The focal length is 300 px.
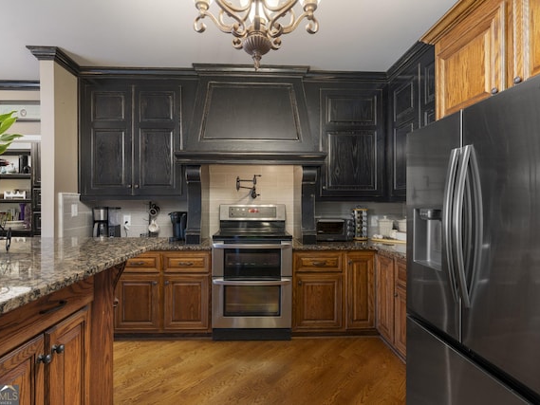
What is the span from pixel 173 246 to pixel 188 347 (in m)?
0.91

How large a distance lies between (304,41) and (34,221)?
3.84 m

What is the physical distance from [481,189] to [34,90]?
4.17 meters

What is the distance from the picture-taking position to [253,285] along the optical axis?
2.78 m

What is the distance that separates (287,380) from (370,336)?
1.11 m

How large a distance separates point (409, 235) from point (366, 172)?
1.57 meters

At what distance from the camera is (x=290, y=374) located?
2259 mm

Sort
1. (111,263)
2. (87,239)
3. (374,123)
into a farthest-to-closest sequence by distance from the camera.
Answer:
(374,123) > (87,239) > (111,263)

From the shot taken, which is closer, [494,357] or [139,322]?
[494,357]

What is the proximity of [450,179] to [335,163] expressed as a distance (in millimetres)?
1883

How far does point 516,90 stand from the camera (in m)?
1.06

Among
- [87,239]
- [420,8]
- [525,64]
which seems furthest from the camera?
[420,8]

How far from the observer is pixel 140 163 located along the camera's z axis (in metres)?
2.99

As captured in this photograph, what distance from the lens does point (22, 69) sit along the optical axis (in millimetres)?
2952

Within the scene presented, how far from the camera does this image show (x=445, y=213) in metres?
1.30

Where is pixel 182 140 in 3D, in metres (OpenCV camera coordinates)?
(-0.88, -0.62, 3.01)

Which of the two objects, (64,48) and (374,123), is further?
(374,123)

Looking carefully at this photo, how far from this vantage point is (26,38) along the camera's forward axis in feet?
7.91

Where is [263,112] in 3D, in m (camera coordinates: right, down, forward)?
(-0.07, -0.90, 3.02)

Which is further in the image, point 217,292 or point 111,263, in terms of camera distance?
point 217,292

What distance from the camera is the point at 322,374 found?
2.27 m

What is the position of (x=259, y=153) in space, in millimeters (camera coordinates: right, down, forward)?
(-104, -478, 2920)

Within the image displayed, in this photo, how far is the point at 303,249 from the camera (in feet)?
9.32
